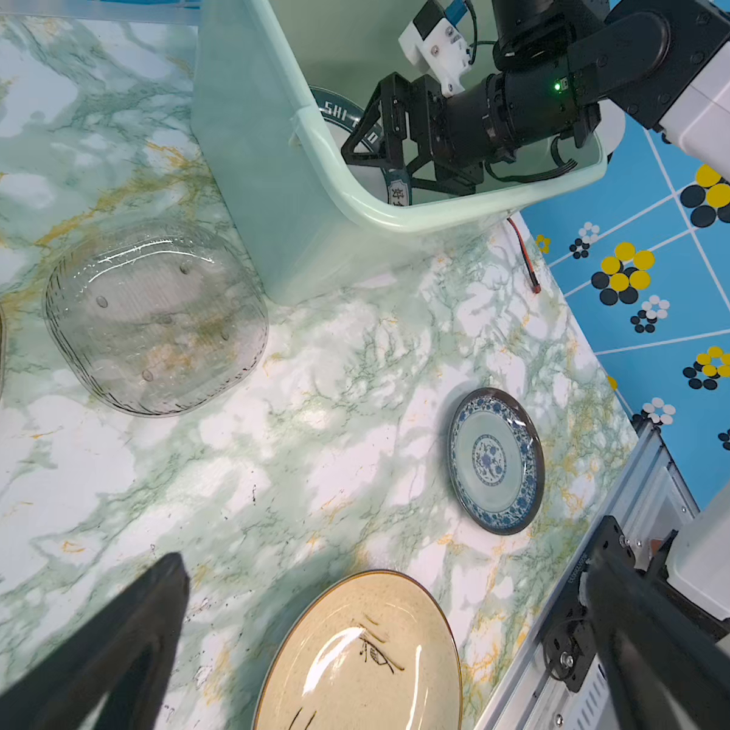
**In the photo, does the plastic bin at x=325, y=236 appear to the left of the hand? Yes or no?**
yes

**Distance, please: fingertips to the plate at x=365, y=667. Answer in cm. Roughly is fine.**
32 cm

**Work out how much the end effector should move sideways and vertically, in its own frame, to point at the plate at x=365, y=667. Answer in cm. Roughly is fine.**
left by 1 cm, then down by 29 cm

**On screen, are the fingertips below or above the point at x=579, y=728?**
above

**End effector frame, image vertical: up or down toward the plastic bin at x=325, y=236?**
up

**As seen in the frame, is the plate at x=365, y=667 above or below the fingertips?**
below

